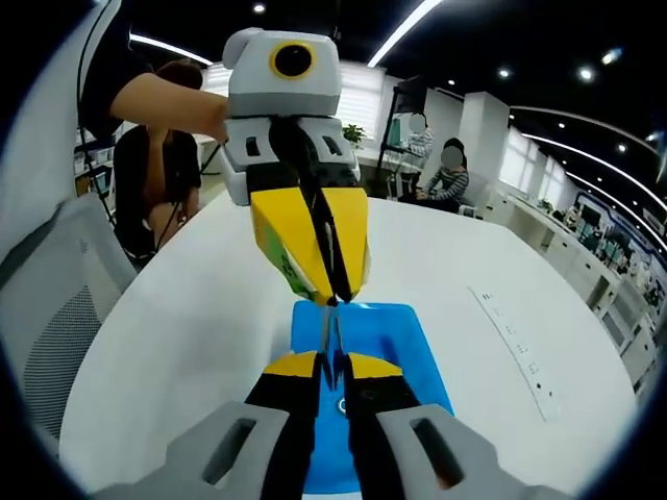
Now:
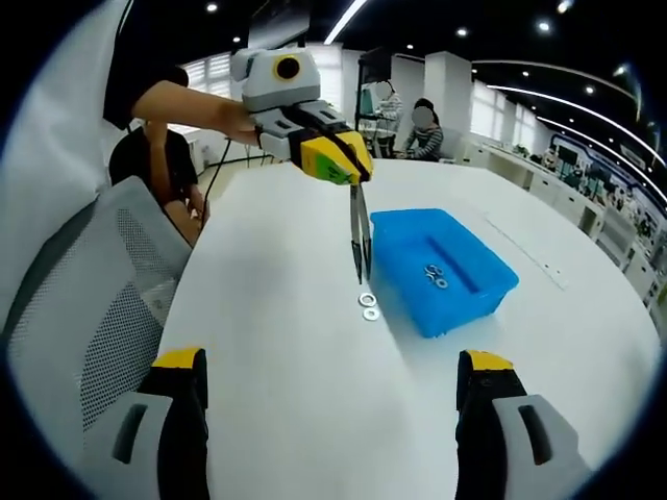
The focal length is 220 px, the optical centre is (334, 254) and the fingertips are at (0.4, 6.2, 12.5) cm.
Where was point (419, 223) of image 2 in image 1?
[382, 321]
